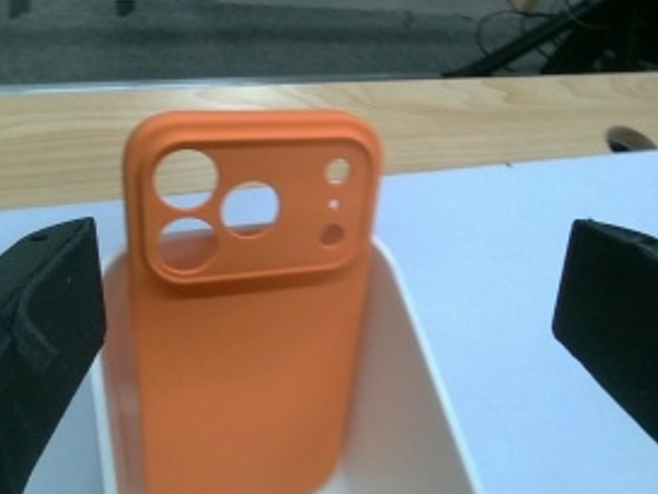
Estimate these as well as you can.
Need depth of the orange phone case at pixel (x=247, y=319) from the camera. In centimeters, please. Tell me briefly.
It's about 16.4 cm away.
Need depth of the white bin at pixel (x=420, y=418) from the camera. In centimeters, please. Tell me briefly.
It's about 16.6 cm away.
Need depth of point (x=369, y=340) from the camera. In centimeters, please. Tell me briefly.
It's about 18.7 cm away.
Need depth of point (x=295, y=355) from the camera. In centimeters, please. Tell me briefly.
It's about 17.8 cm away.
